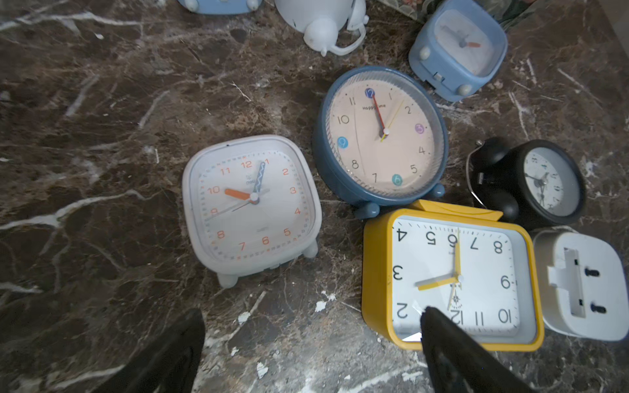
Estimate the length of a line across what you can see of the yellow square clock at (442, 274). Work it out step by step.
Physical span ≈ 15.2 cm
Opposite edges: (363, 274), (536, 276)
Span in pixels = sqrt((536 - 363)^2 + (276 - 274)^2) = 173 px
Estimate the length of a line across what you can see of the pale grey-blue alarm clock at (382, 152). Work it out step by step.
Physical span ≈ 12.0 cm
Opposite edges: (357, 68), (399, 205)
Span in pixels = sqrt((399 - 357)^2 + (205 - 68)^2) = 143 px
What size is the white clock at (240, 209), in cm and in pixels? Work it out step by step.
Physical span ≈ 8.9 cm
Opposite edges: (188, 228), (313, 183)
Span in pixels = sqrt((313 - 188)^2 + (228 - 183)^2) = 133 px
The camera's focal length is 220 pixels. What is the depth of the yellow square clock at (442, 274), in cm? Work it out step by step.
Depth = focal length * physical span / span in pixels = 220 * 15.2 / 173 = 19.3 cm
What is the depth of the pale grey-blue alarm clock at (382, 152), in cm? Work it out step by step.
Depth = focal length * physical span / span in pixels = 220 * 12.0 / 143 = 18.5 cm
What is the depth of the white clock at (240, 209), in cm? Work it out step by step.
Depth = focal length * physical span / span in pixels = 220 * 8.9 / 133 = 14.7 cm
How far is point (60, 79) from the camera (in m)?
0.184
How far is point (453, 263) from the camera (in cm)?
19.1
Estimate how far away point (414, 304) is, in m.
0.176
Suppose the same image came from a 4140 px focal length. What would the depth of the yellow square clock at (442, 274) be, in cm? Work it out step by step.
Depth = focal length * physical span / span in pixels = 4140 * 15.2 / 173 = 363.7 cm
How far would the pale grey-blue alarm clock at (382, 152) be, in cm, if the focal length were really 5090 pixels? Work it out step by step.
Depth = focal length * physical span / span in pixels = 5090 * 12.0 / 143 = 427.1 cm
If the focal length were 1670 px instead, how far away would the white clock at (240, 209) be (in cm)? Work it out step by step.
Depth = focal length * physical span / span in pixels = 1670 * 8.9 / 133 = 111.8 cm
